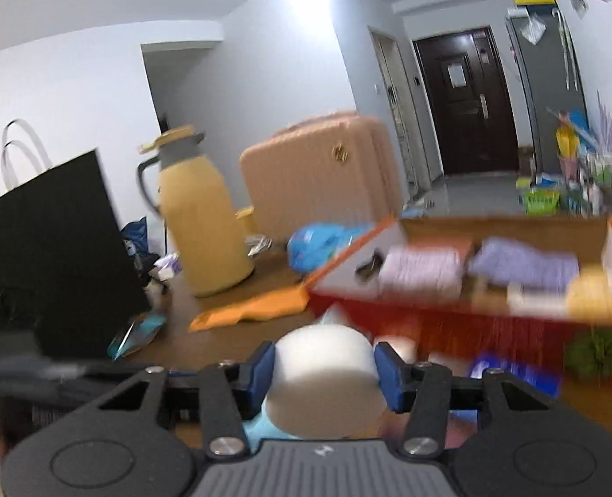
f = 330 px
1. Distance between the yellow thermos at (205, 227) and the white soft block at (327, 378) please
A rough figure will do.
514mm
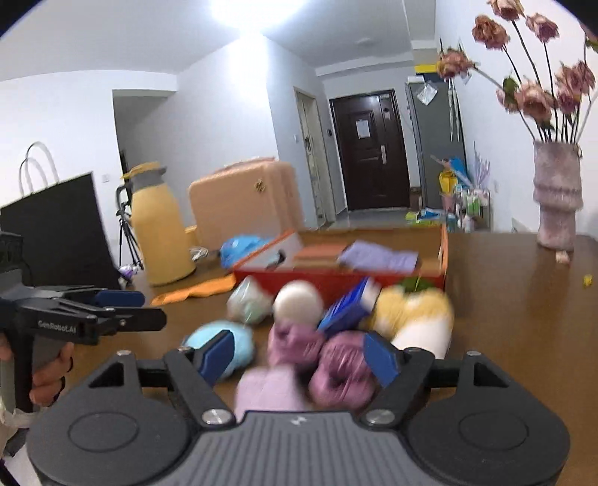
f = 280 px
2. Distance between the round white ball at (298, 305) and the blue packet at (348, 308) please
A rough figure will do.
69mm
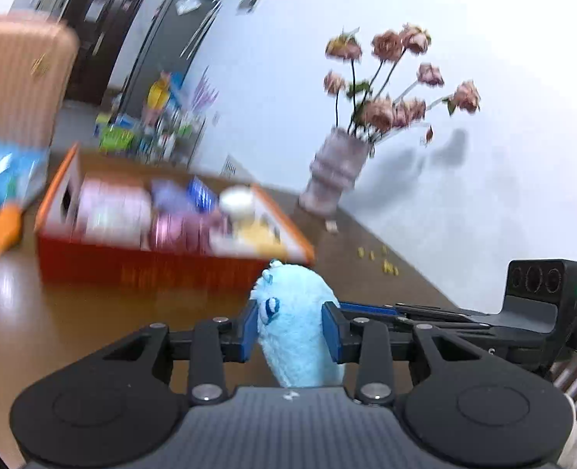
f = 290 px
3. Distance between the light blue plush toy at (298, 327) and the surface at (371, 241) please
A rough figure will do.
711mm
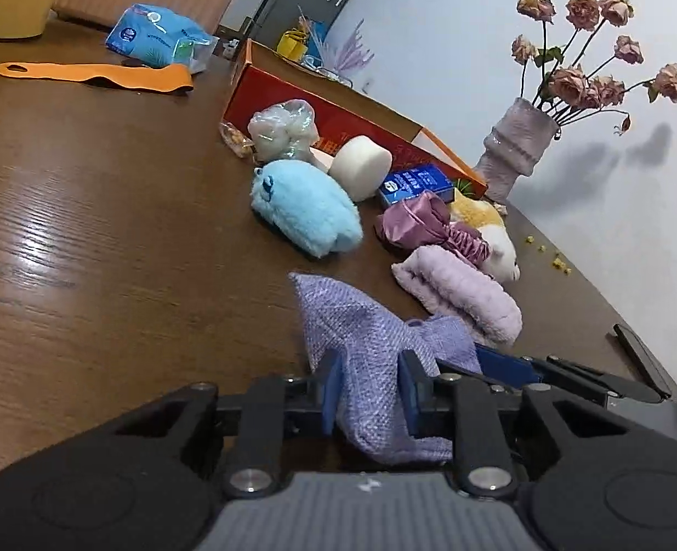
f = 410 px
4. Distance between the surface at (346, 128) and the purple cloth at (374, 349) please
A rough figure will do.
308mm
